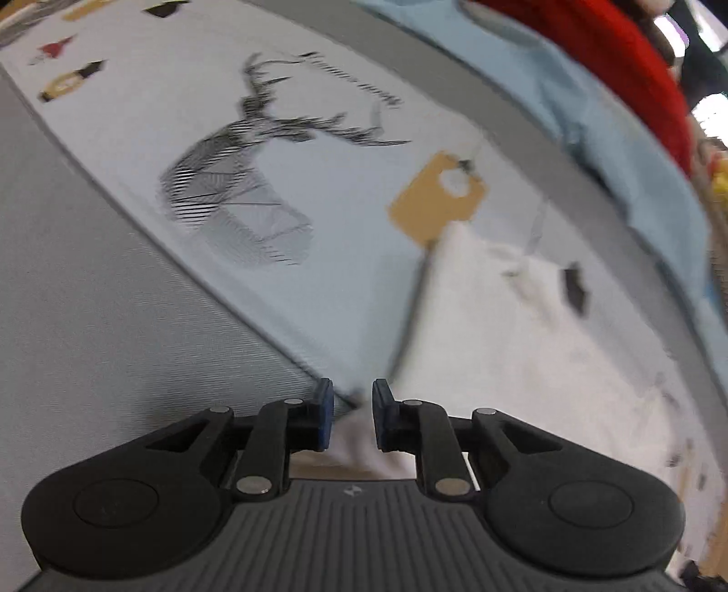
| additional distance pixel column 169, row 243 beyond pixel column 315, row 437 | 92 mm |
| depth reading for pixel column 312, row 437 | 100 mm |
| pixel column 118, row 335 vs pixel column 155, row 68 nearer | pixel column 118, row 335 |
